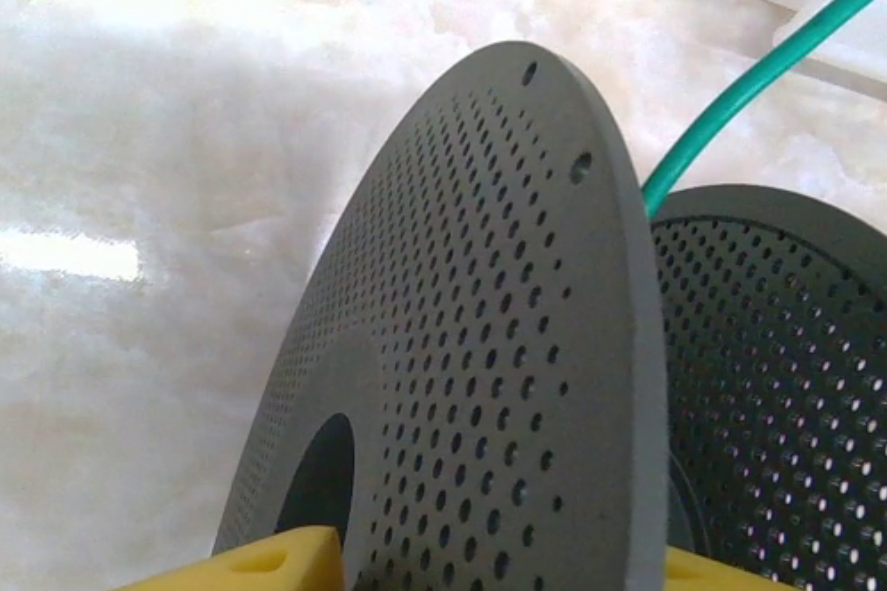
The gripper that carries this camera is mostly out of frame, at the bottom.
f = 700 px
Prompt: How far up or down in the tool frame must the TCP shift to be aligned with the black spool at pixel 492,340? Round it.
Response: 3 centimeters up.

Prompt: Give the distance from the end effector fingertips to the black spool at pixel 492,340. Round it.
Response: Approximately 3 centimeters.

